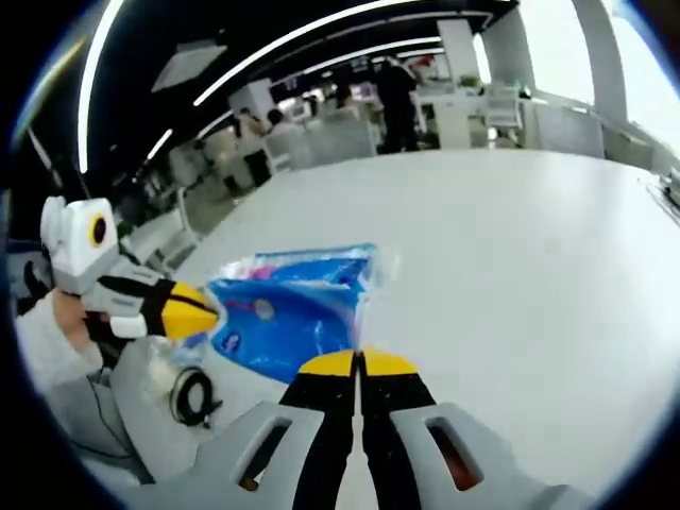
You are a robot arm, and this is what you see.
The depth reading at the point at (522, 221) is 0.3 meters.
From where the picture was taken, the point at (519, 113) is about 1.8 meters away.
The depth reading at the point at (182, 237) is 1.5 meters.
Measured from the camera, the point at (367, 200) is 0.6 meters away.
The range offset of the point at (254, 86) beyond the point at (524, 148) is 0.9 meters.
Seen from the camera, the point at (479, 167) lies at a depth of 0.6 meters.
